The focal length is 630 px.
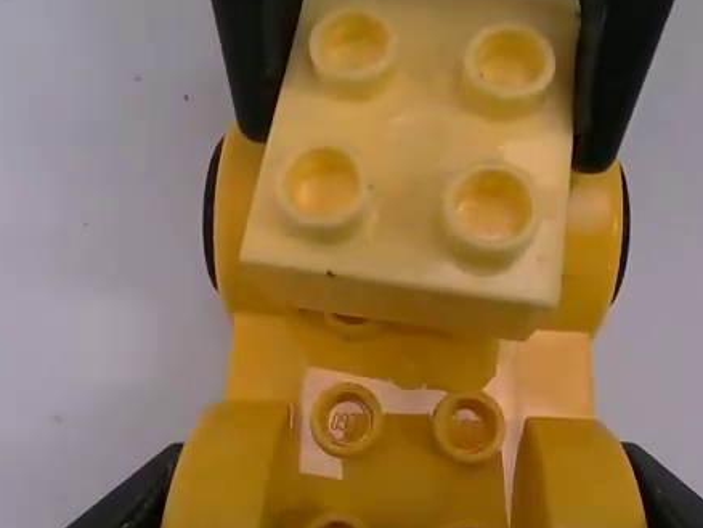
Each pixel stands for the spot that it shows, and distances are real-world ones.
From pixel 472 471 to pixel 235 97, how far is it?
55 millimetres

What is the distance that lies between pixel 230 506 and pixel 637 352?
0.073m

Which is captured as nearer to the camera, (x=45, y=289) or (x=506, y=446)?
(x=506, y=446)

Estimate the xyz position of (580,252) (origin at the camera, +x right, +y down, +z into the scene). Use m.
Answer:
(0.031, -0.002, 0.083)

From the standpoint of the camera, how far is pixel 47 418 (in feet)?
0.352

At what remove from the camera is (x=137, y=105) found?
12.6 cm

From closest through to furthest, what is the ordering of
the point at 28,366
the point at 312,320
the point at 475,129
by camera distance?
the point at 475,129 → the point at 312,320 → the point at 28,366

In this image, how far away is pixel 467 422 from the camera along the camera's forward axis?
83 millimetres

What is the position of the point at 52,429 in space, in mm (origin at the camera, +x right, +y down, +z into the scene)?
(-49, 27, 107)

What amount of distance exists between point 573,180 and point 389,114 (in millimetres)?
31

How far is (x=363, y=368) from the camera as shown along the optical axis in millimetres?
87

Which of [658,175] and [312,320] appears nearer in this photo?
[312,320]

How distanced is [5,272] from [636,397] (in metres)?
0.113

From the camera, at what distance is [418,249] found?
6.2 cm

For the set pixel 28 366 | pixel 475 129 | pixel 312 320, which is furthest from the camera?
pixel 28 366

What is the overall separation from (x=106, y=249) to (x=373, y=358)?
0.191ft

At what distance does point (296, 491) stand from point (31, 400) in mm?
54

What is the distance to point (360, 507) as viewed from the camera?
2.85 inches

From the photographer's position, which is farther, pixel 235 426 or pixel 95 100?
pixel 95 100

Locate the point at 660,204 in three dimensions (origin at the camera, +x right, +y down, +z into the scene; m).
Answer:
(0.059, -0.011, 0.115)

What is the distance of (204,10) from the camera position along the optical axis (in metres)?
0.133

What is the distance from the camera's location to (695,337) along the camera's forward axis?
10.7cm

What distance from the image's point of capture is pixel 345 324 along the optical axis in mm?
86
